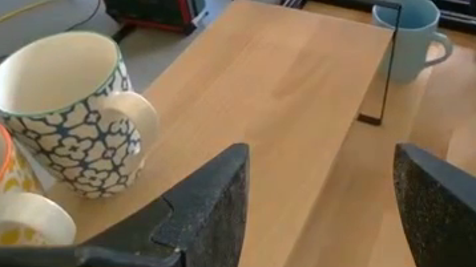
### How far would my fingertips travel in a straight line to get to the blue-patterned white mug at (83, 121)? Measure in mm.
approx 205 mm

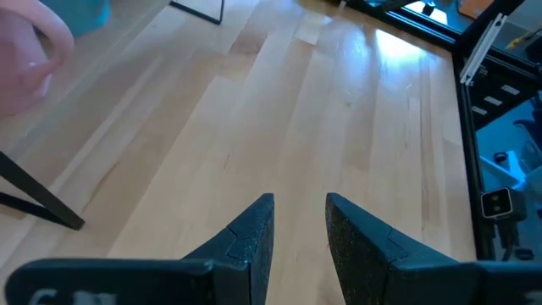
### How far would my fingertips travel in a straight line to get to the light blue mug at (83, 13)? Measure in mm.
approx 238 mm

